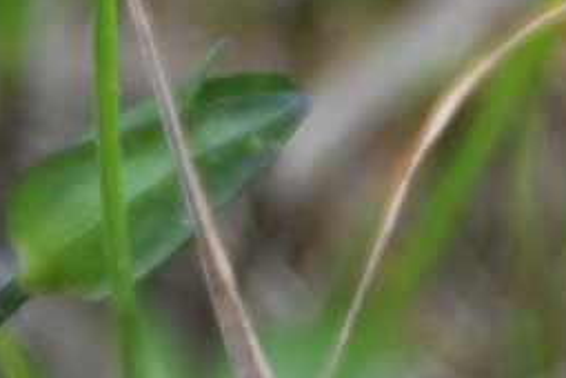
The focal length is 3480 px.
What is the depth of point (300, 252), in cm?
25.5
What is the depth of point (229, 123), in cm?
17.5
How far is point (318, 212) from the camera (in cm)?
25.6
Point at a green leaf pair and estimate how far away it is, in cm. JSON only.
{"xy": [147, 183], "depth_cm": 17.8}
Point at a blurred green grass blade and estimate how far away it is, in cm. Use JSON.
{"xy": [107, 78], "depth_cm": 16.9}
